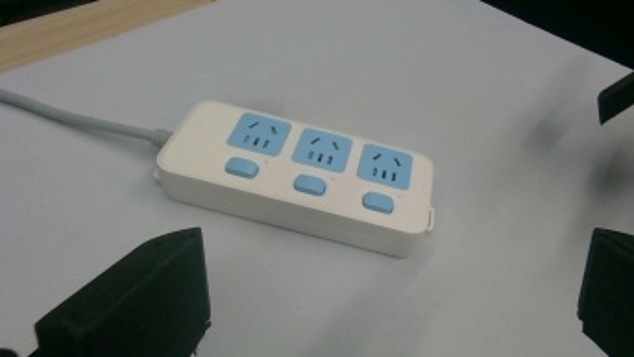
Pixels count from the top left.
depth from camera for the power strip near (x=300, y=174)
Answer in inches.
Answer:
9.5
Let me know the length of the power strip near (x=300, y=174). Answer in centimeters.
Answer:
16.8
